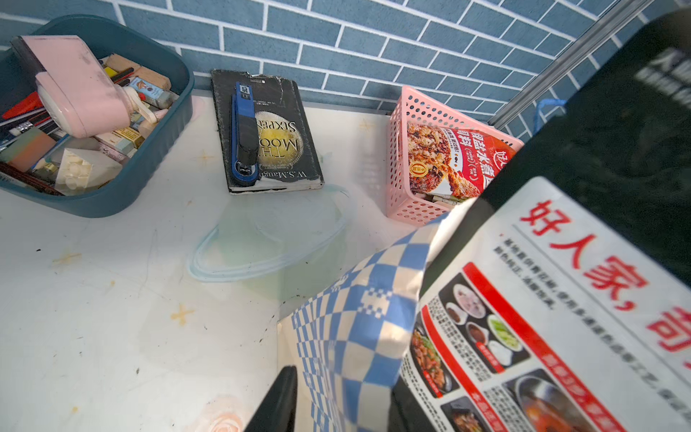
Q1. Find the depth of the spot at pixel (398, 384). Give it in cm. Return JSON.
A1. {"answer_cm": 7.6}

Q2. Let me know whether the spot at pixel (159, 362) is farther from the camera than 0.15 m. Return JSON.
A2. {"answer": true}

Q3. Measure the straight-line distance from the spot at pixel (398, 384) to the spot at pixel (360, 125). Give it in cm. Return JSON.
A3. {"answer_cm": 50.9}

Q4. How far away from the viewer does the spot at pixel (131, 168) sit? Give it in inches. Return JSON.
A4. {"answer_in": 10.5}

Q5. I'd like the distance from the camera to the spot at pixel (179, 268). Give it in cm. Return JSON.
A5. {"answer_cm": 30.2}

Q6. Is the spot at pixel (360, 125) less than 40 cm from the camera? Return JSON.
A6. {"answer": false}

